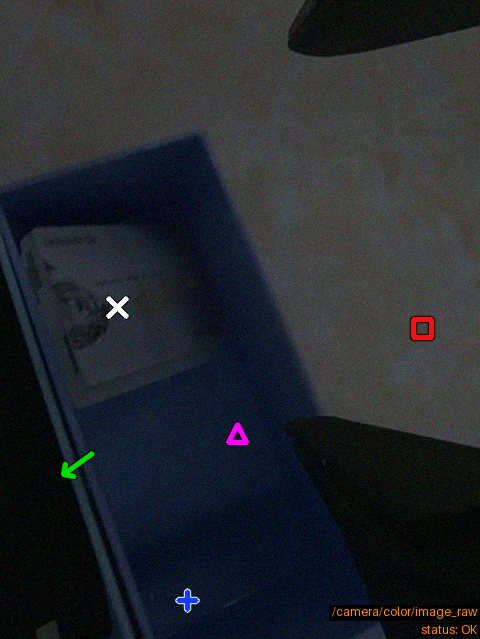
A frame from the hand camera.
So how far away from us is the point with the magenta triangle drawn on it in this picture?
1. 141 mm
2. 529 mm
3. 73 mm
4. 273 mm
4.
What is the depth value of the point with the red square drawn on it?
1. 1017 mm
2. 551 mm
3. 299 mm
3.
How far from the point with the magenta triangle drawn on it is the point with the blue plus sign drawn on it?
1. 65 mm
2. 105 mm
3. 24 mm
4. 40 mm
1.
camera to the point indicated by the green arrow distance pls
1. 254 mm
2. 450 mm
1.
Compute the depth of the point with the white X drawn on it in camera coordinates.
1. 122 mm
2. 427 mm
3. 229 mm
3.
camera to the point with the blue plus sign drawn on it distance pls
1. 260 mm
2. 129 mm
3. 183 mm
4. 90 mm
1.
